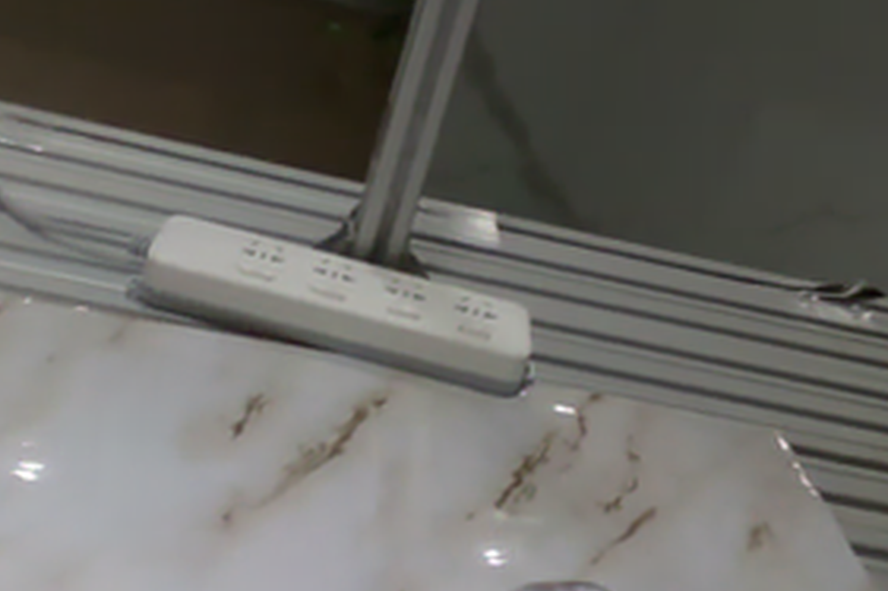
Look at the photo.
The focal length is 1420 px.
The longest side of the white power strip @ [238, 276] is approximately 216 mm.
